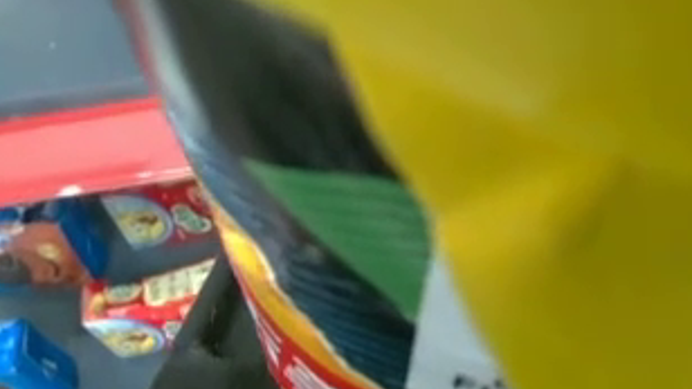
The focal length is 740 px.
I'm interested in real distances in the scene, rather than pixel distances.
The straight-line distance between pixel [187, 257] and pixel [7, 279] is 149 mm.
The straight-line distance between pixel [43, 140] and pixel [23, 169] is 16 mm.
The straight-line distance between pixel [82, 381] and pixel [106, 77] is 356 mm.
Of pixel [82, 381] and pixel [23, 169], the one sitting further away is pixel [82, 381].
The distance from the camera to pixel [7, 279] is 631 mm.
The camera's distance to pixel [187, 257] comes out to 631 mm.
